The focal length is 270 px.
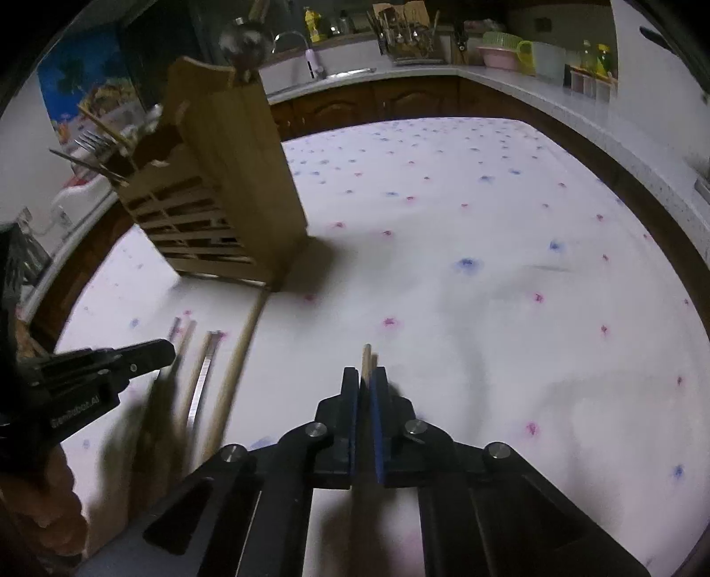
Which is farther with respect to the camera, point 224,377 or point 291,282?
point 291,282

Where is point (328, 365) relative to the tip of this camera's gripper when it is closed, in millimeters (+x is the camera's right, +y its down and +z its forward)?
(-18, -5, 13)

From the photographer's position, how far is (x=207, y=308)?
7.52 inches

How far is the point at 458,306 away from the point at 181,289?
0.766ft

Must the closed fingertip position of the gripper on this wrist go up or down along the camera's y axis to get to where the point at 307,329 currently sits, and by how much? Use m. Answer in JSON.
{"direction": "up", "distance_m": 0.022}

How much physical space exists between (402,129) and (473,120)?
13.2 cm

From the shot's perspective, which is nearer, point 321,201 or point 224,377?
point 224,377

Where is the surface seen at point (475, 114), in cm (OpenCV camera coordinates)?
(40.2, -66.9, 72.6)

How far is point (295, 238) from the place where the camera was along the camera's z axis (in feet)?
0.655

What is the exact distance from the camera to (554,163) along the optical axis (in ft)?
0.747

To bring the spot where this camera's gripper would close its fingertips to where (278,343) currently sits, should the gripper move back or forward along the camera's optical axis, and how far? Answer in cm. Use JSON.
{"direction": "forward", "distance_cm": 2.8}

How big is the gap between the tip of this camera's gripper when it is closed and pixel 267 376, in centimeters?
5.6

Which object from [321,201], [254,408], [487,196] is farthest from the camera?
[321,201]

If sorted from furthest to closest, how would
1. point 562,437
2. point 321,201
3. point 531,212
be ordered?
point 321,201
point 531,212
point 562,437

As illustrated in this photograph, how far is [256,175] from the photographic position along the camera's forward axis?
0.145m

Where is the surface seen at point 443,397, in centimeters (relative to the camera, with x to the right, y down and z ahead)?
(3.9, 4.3, 11.9)

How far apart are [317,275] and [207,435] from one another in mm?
127

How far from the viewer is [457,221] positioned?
19.2cm

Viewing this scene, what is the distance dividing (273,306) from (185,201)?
0.303ft

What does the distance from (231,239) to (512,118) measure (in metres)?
0.677

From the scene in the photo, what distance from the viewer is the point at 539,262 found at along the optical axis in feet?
0.496

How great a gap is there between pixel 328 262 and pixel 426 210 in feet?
0.296

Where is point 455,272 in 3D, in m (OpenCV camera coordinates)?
(0.058, -0.020, 0.162)

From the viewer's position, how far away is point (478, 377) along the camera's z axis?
0.120m

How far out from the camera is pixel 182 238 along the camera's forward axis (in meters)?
0.173

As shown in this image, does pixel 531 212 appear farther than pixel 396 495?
Yes

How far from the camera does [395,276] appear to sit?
17.0 cm
